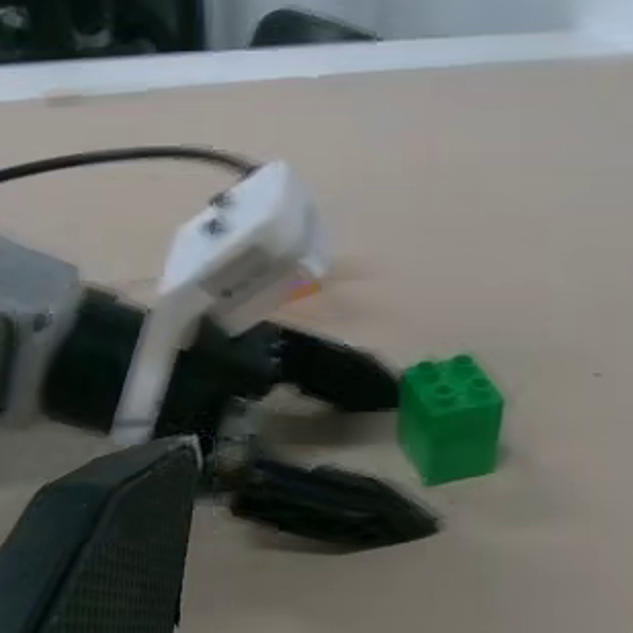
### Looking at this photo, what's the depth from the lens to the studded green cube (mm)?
293

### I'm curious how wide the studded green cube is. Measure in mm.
41

